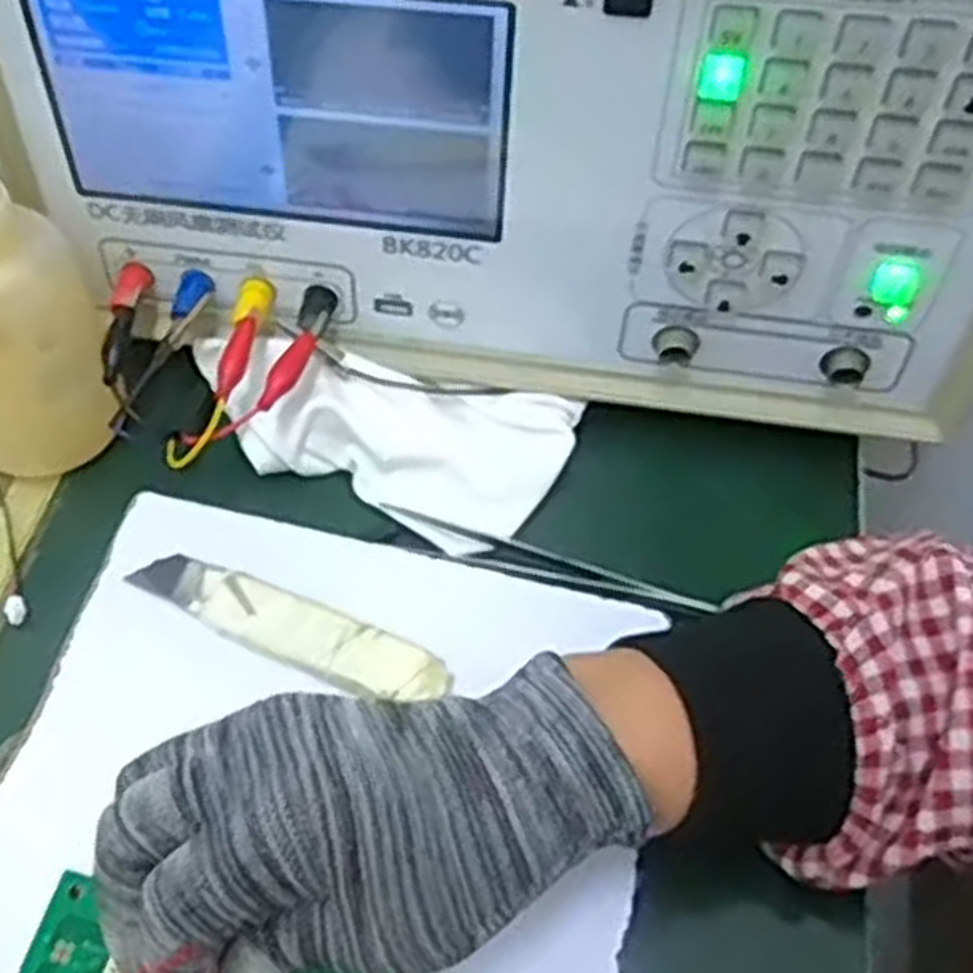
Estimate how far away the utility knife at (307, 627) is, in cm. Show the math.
Edges: (141, 567), (444, 694)
Physical span parallel to the image plane ≈ 10.9 cm
Span in the image = √((444 − 141)² + (694 − 567)²) = 329 px
Focal length ≈ 1140 px
Distance from the camera = focal length × physical span ÷ span in the image = 1140 × 10.9 ÷ 329 = 37.8 cm
